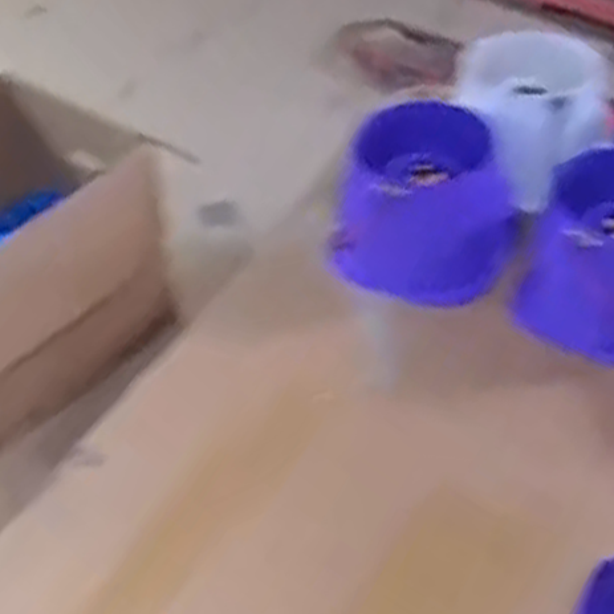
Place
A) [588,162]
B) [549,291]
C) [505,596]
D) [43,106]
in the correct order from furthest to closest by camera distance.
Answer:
1. [43,106]
2. [588,162]
3. [549,291]
4. [505,596]

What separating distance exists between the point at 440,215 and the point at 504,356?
12.1 cm

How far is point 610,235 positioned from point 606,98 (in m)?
0.224

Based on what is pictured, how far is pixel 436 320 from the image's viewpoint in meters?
0.773

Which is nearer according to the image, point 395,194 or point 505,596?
point 505,596

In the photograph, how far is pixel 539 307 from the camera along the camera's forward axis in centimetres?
75.2

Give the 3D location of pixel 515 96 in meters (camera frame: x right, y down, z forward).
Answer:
(0.167, -0.169, 0.855)

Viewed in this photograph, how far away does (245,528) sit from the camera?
0.740 metres

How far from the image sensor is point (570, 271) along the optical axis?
2.337 feet

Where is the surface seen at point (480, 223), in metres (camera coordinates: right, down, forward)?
(0.134, -0.064, 0.815)

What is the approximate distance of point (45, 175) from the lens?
192.3cm

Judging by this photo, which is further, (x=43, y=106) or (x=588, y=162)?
(x=43, y=106)

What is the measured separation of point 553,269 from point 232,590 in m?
0.310

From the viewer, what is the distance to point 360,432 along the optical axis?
0.752 m

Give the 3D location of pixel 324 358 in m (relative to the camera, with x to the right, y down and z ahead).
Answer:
(0.013, 0.038, 0.780)

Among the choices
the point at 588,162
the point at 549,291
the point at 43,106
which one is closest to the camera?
the point at 549,291

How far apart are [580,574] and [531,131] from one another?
374mm

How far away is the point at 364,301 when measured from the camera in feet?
2.635

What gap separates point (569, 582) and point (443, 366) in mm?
203

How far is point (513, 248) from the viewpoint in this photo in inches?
32.66

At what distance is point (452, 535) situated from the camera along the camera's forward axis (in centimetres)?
65.2

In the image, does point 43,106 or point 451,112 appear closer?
point 451,112

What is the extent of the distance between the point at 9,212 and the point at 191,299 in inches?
13.88
